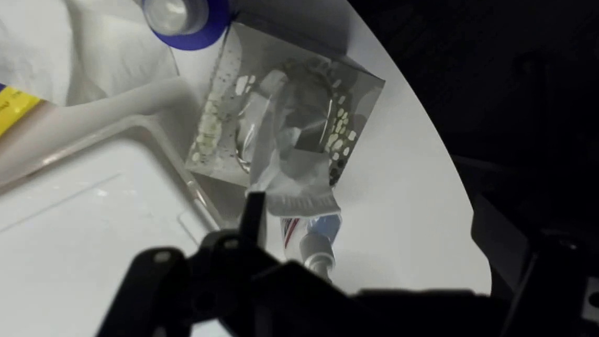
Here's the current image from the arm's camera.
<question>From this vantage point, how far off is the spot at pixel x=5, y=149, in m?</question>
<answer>0.371m</answer>
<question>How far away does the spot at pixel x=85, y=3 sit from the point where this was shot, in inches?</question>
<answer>12.0in</answer>
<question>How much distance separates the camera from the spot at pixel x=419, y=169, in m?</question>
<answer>0.451m</answer>
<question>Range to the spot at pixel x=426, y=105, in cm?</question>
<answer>123.3cm</answer>
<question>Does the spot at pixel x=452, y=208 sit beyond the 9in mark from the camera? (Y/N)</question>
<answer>Y</answer>
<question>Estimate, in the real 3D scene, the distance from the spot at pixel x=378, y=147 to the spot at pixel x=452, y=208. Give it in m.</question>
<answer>0.136m</answer>
